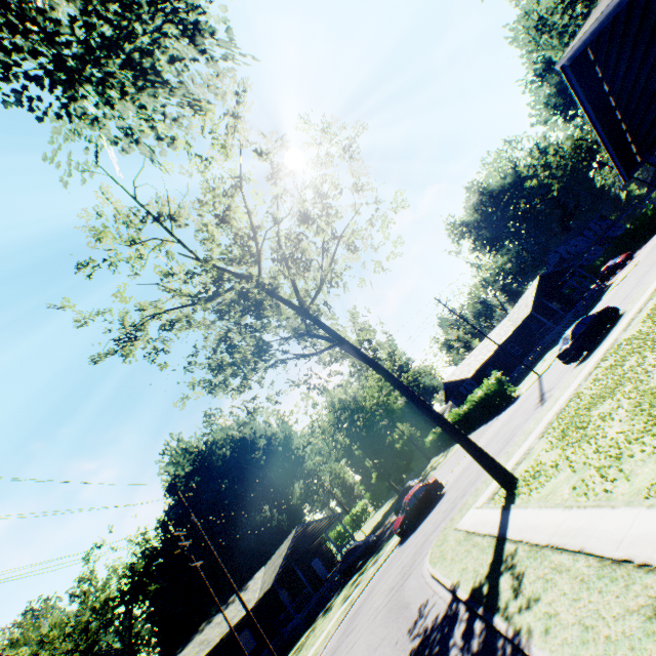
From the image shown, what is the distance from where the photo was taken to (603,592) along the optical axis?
5309 mm

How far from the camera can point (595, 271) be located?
52.0 meters

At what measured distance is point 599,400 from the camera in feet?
40.4

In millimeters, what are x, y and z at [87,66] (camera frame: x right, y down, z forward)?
(-8049, -8770, 10984)

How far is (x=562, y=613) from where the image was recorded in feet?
18.7

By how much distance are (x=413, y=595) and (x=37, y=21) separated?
2349 cm

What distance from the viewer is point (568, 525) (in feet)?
25.0

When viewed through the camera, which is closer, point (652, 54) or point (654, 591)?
point (654, 591)

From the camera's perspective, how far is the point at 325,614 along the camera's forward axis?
26.0 meters

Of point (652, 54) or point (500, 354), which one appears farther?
point (500, 354)

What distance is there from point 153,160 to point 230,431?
2104 inches

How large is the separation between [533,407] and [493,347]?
2422 centimetres

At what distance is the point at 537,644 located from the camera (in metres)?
5.61

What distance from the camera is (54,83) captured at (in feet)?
35.1

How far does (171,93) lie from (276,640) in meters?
43.1

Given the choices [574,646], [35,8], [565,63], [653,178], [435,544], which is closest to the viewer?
[574,646]

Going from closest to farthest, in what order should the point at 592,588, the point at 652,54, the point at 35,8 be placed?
the point at 592,588
the point at 652,54
the point at 35,8

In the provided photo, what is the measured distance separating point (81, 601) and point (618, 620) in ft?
176

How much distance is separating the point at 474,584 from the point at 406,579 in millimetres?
7500

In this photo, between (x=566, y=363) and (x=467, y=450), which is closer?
(x=467, y=450)

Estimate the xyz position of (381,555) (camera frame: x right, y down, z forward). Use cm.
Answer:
(411, 1734, 2505)

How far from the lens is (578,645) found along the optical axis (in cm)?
494

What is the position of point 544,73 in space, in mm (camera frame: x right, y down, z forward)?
(14747, -17327, 22312)
